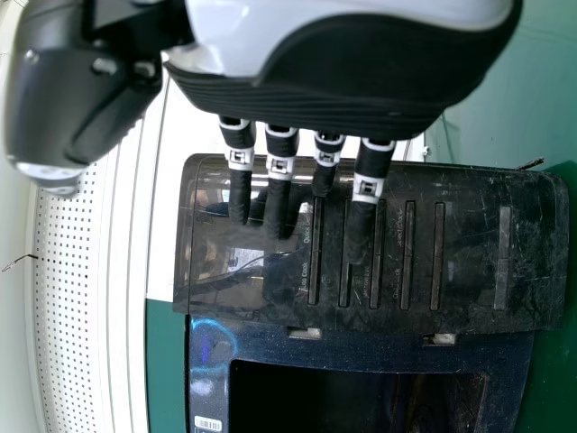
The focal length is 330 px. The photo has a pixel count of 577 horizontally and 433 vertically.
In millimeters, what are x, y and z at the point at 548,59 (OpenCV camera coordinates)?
(199, -109, 204)

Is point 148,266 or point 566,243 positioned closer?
point 566,243

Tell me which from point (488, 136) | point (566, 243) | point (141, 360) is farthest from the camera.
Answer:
point (141, 360)

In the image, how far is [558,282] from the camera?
0.169 m

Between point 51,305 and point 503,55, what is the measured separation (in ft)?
3.466

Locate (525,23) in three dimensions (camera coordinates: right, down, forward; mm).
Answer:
(205, -156, 232)

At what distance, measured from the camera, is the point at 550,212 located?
177 millimetres

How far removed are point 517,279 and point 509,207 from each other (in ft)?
0.148

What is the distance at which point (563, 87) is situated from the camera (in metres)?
0.190

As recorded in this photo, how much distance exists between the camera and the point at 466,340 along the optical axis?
0.198 metres

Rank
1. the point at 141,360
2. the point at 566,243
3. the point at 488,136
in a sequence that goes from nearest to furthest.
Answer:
the point at 566,243 < the point at 488,136 < the point at 141,360

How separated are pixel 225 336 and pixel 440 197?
6.64 inches

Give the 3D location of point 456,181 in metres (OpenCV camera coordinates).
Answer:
(0.095, -0.008, 0.189)

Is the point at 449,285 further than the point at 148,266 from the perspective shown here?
No

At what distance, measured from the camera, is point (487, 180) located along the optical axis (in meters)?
0.186

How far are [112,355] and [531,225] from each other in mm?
847

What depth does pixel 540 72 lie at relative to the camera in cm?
21.8

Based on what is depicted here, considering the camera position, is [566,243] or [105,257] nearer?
[566,243]

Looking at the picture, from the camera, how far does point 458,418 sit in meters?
0.220

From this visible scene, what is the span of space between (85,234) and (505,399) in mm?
872

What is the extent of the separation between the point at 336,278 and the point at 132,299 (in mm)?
659

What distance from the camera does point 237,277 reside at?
19.2cm

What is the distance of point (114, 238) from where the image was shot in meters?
0.700
